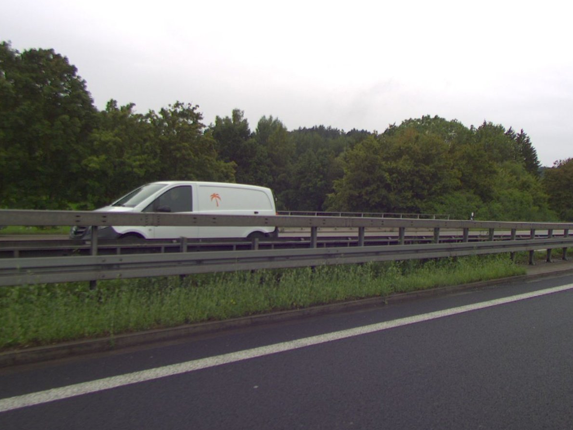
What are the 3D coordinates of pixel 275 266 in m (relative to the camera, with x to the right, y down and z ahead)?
(-0.18, 0.82, 8.00)

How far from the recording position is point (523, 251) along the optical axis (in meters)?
16.1

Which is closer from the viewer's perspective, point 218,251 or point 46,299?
point 46,299

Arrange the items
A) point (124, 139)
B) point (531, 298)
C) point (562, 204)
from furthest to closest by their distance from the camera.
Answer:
point (562, 204) → point (124, 139) → point (531, 298)

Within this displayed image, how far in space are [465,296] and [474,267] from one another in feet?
7.58

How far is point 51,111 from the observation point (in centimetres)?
2666

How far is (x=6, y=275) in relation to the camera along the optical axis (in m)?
5.64

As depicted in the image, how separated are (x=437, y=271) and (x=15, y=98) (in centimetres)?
2590

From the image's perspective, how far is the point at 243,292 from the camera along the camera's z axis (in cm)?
743

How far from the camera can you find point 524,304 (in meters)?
8.34

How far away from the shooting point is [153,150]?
28.9 metres

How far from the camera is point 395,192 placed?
136 feet

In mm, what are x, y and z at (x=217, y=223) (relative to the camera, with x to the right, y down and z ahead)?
(-1075, 127, 7542)

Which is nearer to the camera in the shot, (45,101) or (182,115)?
(45,101)

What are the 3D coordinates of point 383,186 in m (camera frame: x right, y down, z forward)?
(8.64, -2.43, 42.36)

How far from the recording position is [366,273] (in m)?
9.37

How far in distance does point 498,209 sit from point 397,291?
42321mm

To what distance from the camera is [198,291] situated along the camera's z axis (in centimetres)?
696

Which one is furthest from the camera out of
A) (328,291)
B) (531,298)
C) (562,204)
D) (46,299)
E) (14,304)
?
(562,204)

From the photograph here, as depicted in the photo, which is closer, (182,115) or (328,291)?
(328,291)

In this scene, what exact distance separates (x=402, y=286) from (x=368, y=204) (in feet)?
116

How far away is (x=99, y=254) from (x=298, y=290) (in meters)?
3.12

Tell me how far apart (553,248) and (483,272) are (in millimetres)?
8566
